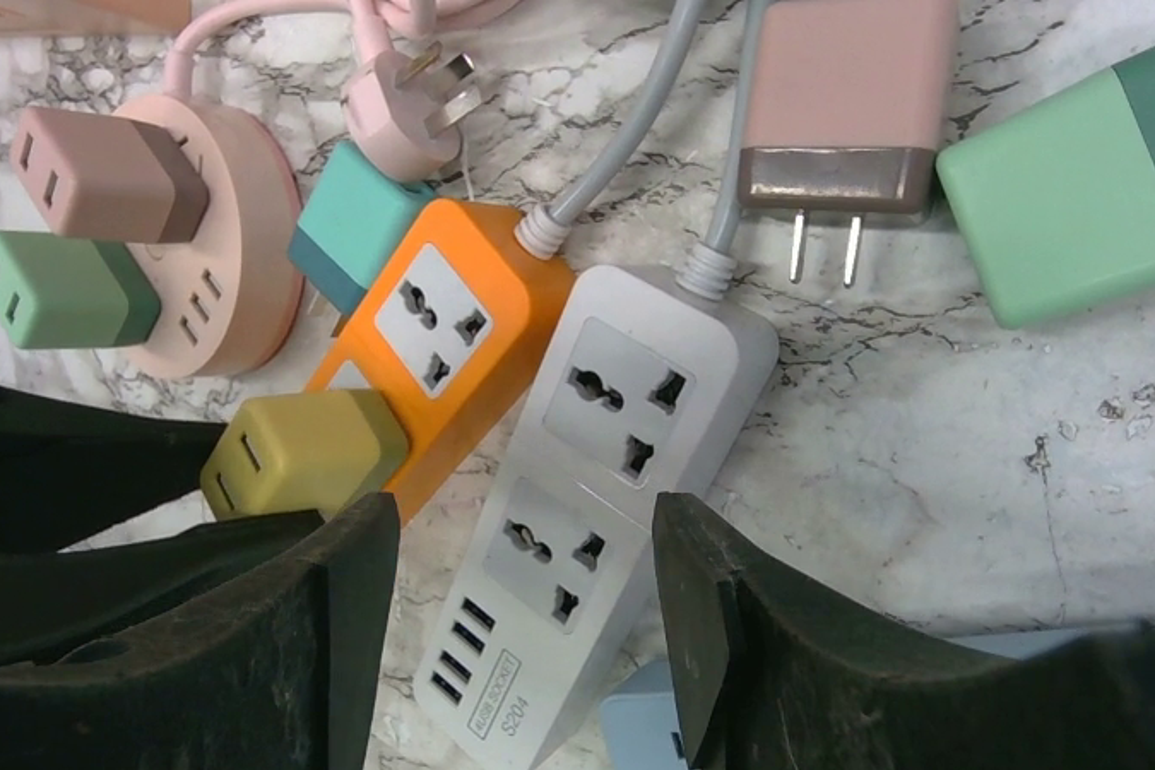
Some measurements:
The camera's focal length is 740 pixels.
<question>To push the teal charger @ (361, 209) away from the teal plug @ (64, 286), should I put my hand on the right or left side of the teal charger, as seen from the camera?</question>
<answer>left</answer>
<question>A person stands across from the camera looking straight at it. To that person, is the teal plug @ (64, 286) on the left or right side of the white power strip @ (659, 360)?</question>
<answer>right</answer>
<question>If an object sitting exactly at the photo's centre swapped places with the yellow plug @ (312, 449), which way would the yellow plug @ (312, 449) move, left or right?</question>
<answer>right</answer>
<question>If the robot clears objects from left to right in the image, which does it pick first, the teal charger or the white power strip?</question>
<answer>the teal charger</answer>
